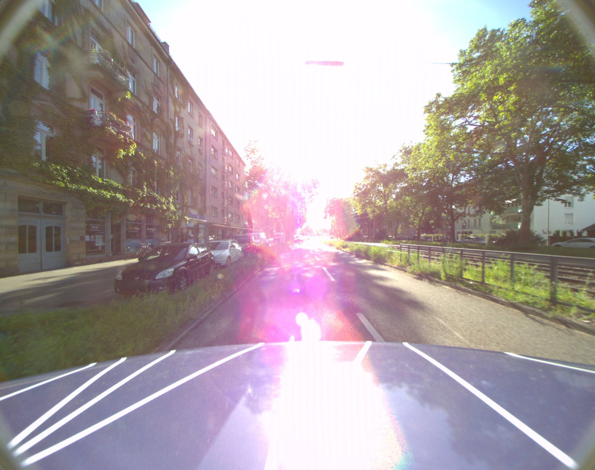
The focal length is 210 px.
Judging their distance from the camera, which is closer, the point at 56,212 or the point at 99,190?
the point at 56,212

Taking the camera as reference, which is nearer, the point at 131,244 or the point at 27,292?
the point at 27,292

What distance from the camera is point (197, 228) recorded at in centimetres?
2513

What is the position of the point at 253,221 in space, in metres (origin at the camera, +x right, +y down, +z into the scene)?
(-12.32, -4.22, 56.62)

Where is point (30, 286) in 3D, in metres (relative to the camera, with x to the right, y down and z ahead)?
(-9.89, 1.82, 7.70)

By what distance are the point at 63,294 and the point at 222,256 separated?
5346 mm

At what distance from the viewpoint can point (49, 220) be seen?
10185mm

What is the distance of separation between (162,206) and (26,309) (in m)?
13.9

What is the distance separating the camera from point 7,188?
856 cm

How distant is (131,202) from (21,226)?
564cm

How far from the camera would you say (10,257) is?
8.68 m

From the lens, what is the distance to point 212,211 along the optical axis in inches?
1137

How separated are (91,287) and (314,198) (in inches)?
1272

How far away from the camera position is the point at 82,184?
37.5ft

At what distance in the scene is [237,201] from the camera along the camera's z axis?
40.6m

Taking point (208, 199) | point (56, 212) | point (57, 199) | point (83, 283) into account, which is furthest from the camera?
point (208, 199)

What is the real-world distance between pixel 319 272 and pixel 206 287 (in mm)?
5853

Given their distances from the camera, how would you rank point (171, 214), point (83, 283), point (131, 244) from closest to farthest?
point (83, 283)
point (131, 244)
point (171, 214)

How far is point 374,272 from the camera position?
9.73 metres

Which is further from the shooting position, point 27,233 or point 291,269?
point 27,233

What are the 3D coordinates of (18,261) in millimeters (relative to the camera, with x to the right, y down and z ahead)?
(-12065, 1019, 9009)

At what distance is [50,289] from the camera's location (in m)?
7.42

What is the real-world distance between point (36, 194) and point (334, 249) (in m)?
22.3
